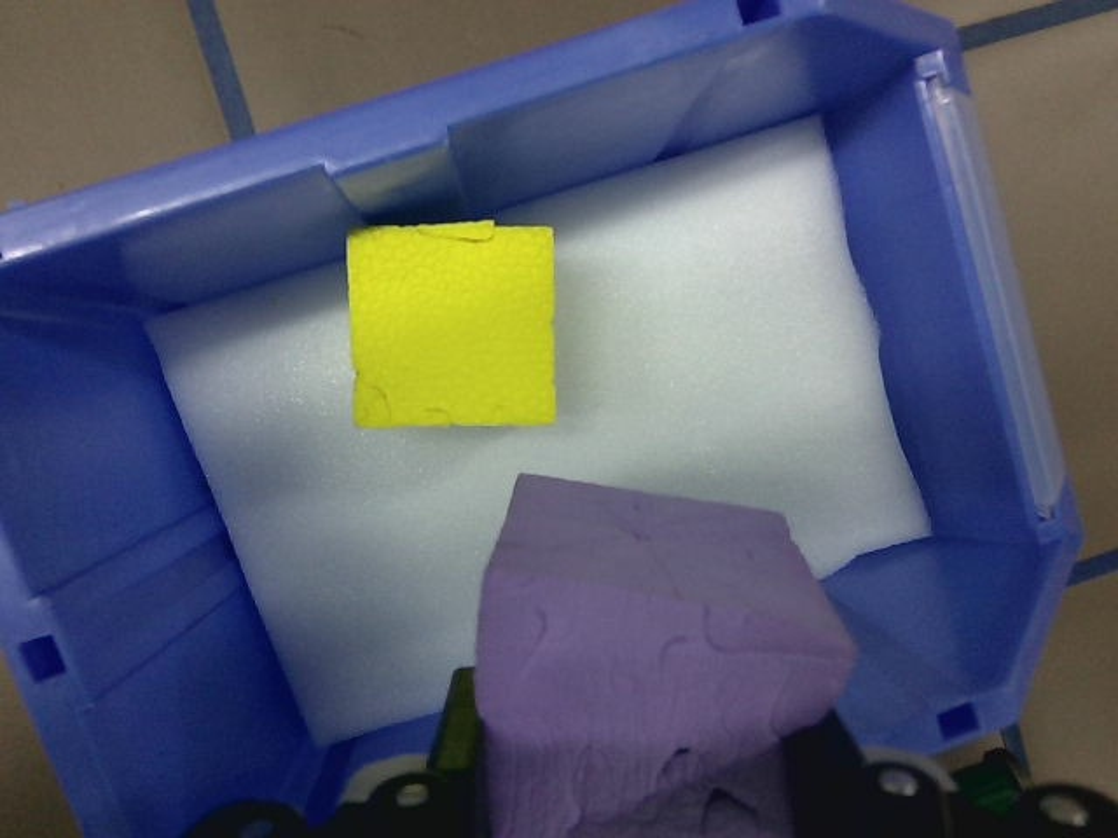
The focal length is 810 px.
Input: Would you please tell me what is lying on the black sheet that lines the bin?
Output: The sheet is white; a yellow block is on it.
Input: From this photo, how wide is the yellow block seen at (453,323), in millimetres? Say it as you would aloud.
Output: Sixty millimetres.
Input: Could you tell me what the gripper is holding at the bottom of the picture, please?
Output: A purple foam-like block
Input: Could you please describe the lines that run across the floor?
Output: The floor has dark bluish lines running between its tan tiles.
